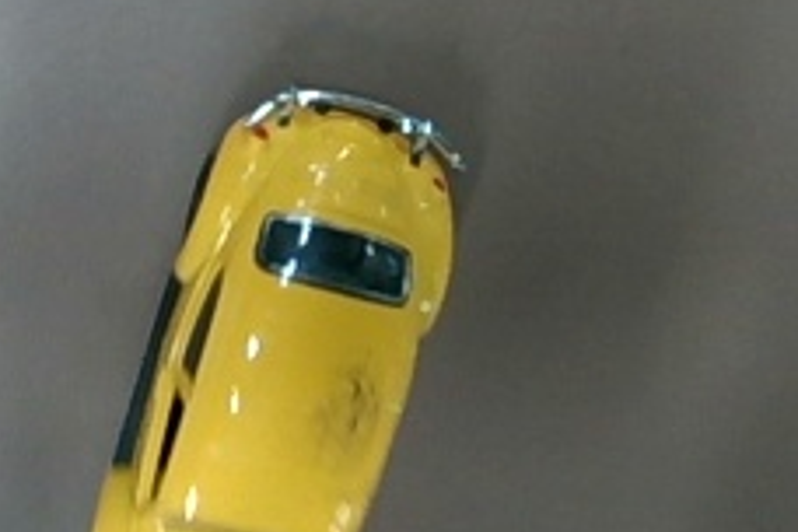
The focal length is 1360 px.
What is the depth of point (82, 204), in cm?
24.3
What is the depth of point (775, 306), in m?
0.26
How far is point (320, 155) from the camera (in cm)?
22.5
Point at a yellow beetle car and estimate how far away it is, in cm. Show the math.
Location: (302, 295)
Edge pixels: (149, 350), (392, 427)
Apparent size = sqrt((392 - 149)**2 + (427 - 350)**2) = 255 px
Physical size ~ 4.4 cm
Distance from the camera = focal length * physical size / apparent size = 1360 * 4.4 / 255 = 23.5 cm
